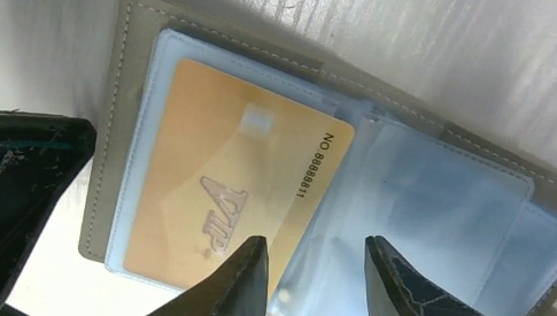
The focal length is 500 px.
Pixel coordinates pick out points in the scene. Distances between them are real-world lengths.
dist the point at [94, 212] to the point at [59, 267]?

50 mm.

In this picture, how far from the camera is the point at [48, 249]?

226 mm.

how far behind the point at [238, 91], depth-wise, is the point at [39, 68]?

48 mm.

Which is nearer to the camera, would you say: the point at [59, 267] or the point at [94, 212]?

The point at [94, 212].

